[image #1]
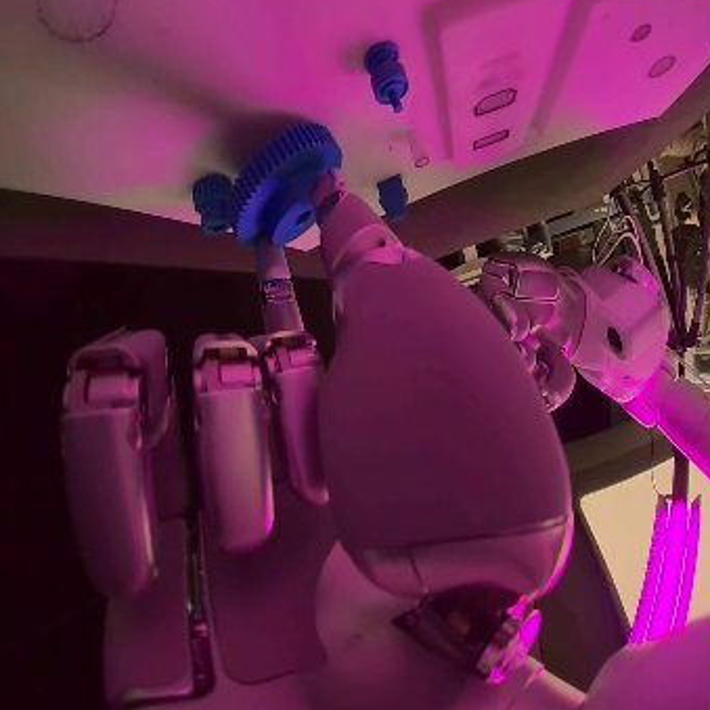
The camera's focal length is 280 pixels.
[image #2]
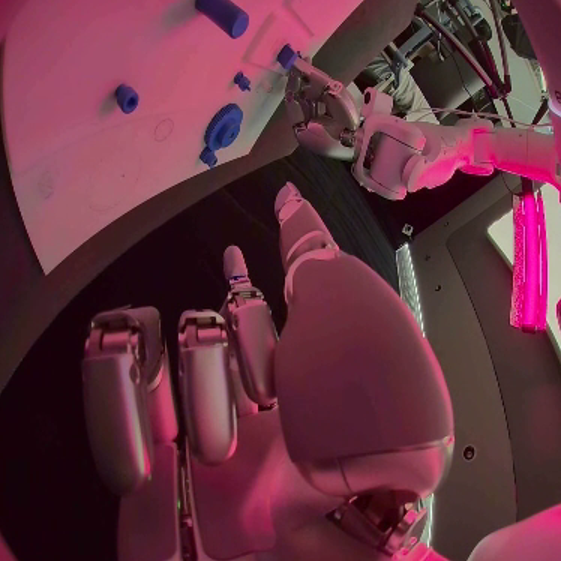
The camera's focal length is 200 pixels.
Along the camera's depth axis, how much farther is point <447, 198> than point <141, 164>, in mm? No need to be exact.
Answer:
It's 1940 mm farther away.
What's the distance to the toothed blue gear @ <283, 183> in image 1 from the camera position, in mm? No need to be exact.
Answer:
Around 111 mm.
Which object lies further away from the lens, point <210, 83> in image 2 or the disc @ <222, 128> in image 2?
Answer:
I'd go with the disc @ <222, 128> in image 2.
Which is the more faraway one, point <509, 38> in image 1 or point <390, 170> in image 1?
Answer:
My answer is point <390, 170> in image 1.
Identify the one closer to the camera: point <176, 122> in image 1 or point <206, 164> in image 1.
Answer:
Point <176, 122> in image 1 is nearer the lens.
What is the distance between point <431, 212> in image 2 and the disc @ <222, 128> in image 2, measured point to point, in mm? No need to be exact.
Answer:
They're about 2999 mm apart.
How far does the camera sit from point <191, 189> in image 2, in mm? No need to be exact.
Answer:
About 325 mm from the camera.
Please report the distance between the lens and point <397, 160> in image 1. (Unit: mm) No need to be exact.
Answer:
Roughly 162 mm from the viewpoint.
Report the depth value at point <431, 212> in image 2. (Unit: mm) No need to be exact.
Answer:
The depth is 2247 mm.
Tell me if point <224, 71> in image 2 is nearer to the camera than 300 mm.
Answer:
Yes
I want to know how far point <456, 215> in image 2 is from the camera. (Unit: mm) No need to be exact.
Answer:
About 1938 mm.
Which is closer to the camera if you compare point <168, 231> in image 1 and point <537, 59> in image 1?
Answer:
Point <537, 59> in image 1.
